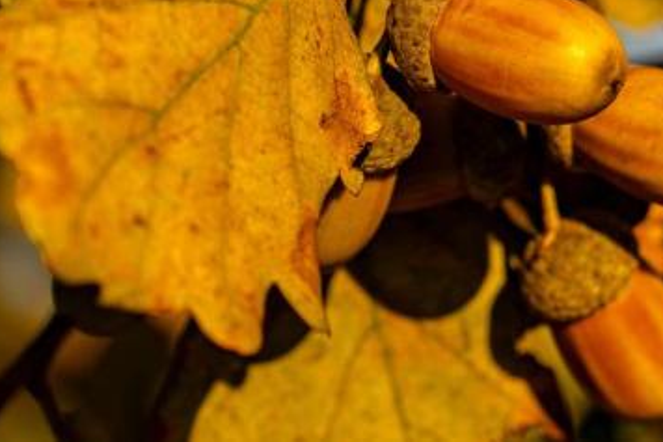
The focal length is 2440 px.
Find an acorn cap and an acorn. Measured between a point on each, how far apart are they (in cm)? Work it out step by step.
Acorn cap: at (423, 17), depth ≈ 29.9 cm
Acorn: at (505, 43), depth ≈ 29.2 cm
Offset in the image plane ≈ 1.1 cm
Depth offset = 29.9 - 29.2 = 0.7 cm
Straight-line distance = √(offset in the image plane² + depth offset²) = √(1.1² + 0.7²) = 1.3 cm
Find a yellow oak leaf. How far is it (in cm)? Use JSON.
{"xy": [194, 43], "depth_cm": 27.2}
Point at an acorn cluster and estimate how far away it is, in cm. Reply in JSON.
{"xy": [609, 140], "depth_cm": 31.5}
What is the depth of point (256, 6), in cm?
28.0
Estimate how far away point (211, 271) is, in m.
0.270
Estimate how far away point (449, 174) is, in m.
0.320
